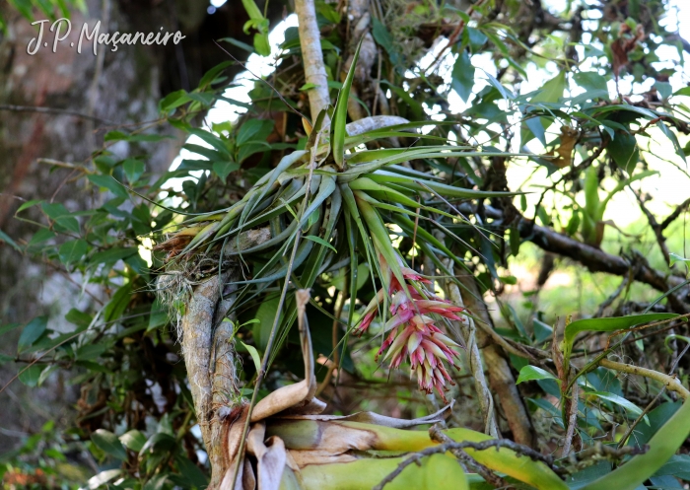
* **the green strap leaf at pixel (x=342, y=113) depth estimate (centimetres):** 64.5
* **the thin twig at pixel (x=571, y=419) width (centimetres):** 0.7
* **the pink inflorescence at pixel (x=416, y=330) aperture needed (centimetres):** 7.4
* **longest extent of the green strap leaf at pixel (x=342, y=113) (centimetres):** 10.2
* **the green strap leaf at pixel (x=342, y=113) aperture needed (centimetres):** 1.0
* **longest side of the rosette of leaves at pixel (x=335, y=209) (centimetres):** 29.8
* **the pink inflorescence at pixel (x=416, y=330) camera range (centimetres):** 61.3
